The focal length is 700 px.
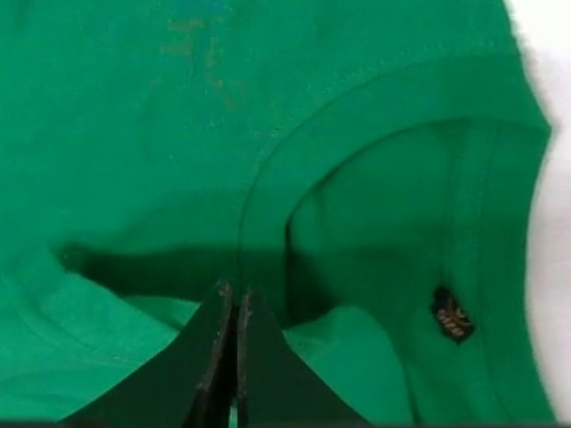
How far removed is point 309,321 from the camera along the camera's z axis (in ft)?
0.827

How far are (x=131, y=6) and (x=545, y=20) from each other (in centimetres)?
12.8

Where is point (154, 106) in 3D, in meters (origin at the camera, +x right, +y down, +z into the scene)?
(-0.045, -0.037, 0.240)

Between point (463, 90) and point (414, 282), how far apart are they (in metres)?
0.067

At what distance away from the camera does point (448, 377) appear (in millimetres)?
244

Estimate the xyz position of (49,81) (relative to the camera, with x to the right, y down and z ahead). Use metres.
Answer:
(-0.085, -0.048, 0.249)

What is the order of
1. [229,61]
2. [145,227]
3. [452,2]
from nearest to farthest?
[452,2] → [229,61] → [145,227]

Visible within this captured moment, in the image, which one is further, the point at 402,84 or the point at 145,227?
the point at 145,227

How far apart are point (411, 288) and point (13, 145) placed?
157 mm

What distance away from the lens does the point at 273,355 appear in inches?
3.99

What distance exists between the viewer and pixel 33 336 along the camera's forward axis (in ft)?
0.899

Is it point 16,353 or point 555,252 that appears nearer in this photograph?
point 555,252

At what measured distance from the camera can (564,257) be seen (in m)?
0.218

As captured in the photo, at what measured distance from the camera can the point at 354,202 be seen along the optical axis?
0.760ft

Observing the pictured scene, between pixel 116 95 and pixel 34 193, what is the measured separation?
5.8cm

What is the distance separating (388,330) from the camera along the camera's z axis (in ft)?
0.805

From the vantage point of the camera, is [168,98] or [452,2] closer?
[452,2]

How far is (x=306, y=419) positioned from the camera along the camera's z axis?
0.258 ft

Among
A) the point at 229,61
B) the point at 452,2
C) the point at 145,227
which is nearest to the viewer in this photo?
the point at 452,2

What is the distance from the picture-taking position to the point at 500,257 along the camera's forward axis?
223 millimetres

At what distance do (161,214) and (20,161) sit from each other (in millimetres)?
61

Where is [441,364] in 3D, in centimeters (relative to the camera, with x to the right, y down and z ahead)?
(5.4, 5.2, 24.3)

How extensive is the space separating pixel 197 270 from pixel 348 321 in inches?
2.36
